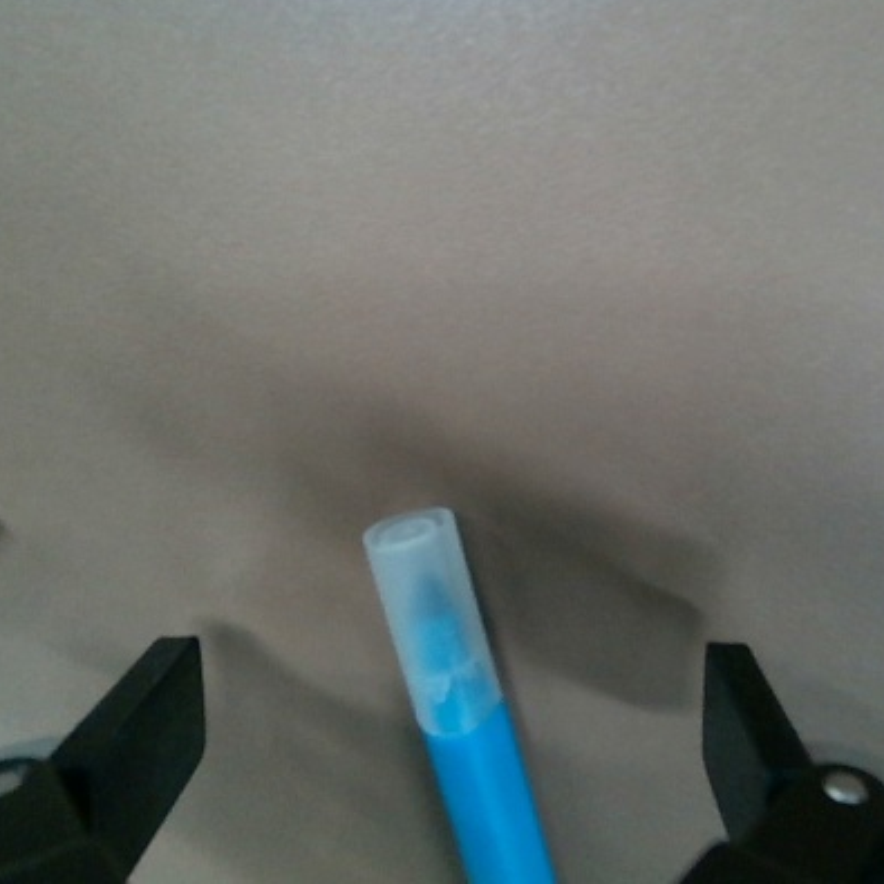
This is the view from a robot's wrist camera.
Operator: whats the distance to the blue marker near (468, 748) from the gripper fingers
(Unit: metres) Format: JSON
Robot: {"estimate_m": 0.019}
